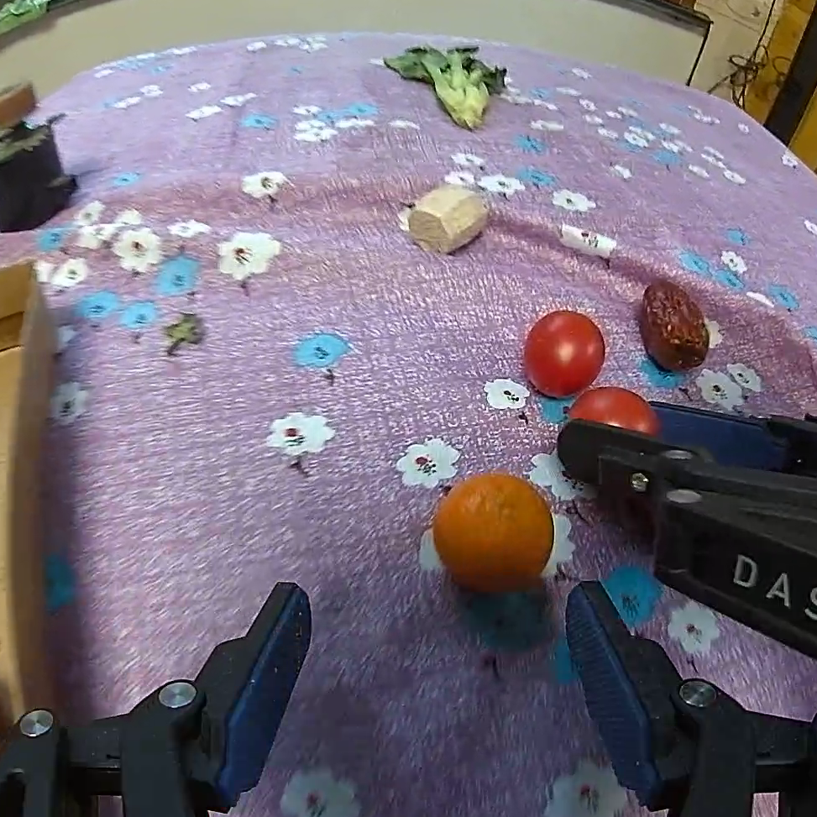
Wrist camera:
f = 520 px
So the gripper opens to 5 centimetres. Is the tomato at pixel (562,348) narrow enough for it? Answer yes or no.
yes
For reaching the tomato at pixel (562,348), does the green vegetable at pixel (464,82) go up or down in the picture?
down
Relative to the green vegetable at pixel (464,82), how far left/right, up/down and forward/back is the small wooden block at pixel (446,215), using the camera's directions?
left 1.7 centimetres; down 18.5 centimetres; back 11.7 centimetres
Would you say the green vegetable is farther from the viewer than the tomato at pixel (562,348), or closer to the viewer?
farther
